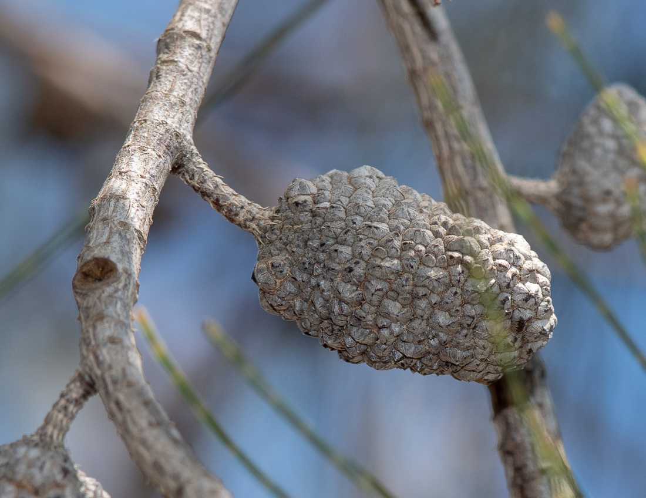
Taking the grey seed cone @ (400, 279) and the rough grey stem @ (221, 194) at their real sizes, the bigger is the grey seed cone.
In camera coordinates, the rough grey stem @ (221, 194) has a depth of 8.5 centimeters.
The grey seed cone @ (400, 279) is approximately 1.8 centimeters in width.
